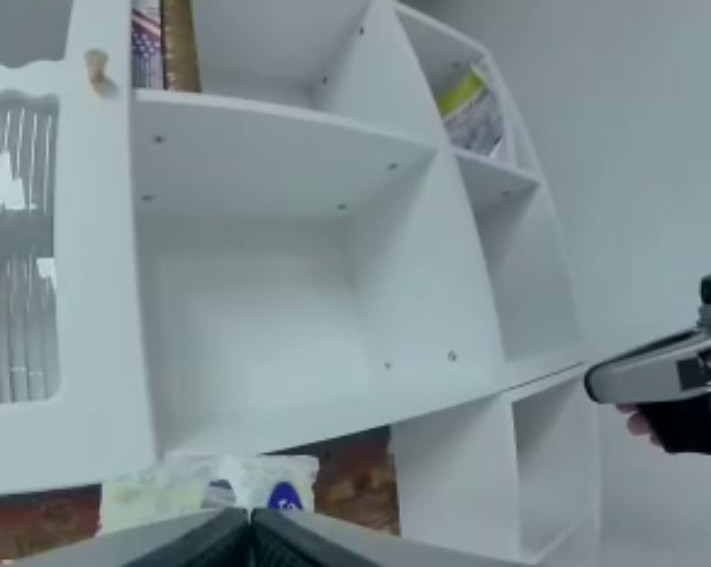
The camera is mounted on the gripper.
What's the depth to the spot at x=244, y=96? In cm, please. I'd say 64.1 centimetres.
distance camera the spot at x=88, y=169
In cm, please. I'd estimate 22.0 centimetres.
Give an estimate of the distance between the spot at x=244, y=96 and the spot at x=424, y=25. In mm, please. Estimated: 357 millimetres.
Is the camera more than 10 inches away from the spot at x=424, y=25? yep
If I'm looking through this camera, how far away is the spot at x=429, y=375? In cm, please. The camera is 52.7 centimetres from the spot at x=429, y=375.
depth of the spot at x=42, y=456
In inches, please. Roughly 6.1 inches from the viewpoint.
